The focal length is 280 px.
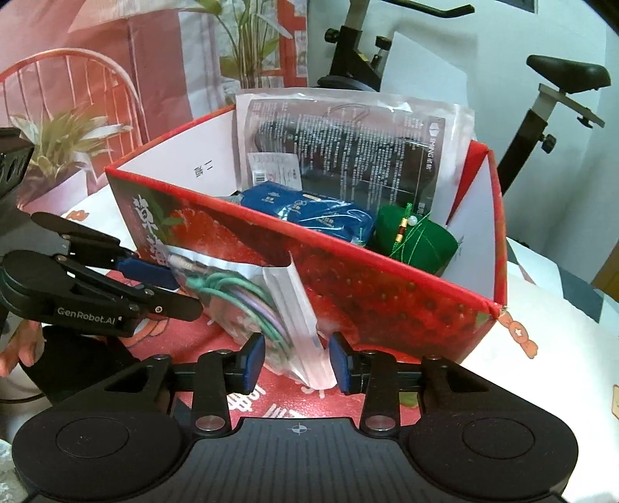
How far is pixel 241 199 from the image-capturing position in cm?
27.9

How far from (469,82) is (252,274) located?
41.05 inches

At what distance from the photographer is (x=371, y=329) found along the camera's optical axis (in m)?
0.147

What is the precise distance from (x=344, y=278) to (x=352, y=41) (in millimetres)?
872

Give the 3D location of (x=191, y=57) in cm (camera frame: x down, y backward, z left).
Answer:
(-44.4, -45.2, 21.7)

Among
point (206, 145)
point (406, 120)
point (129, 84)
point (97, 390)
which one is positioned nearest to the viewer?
point (97, 390)

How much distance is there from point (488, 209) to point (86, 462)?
237mm

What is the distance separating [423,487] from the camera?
36 mm

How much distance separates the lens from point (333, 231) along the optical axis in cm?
24.1

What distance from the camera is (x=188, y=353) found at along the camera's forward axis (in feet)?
0.754

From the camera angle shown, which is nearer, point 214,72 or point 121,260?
point 121,260

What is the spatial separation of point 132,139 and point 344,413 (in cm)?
57.7

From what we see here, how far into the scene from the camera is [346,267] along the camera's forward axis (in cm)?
12.8

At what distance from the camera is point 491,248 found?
0.445ft

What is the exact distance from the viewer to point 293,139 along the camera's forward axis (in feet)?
0.962

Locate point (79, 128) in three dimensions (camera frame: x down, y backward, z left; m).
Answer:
(-0.252, -0.358, 0.382)

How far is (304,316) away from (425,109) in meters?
0.221

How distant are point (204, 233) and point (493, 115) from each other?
103.0 cm

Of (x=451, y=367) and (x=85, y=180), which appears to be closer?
(x=451, y=367)

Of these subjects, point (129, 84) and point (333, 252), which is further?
point (129, 84)

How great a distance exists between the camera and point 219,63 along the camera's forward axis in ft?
1.676

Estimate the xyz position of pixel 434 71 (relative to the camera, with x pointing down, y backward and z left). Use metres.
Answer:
(-0.616, -0.658, -0.429)

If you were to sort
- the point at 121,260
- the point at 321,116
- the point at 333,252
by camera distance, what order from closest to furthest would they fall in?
1. the point at 333,252
2. the point at 121,260
3. the point at 321,116
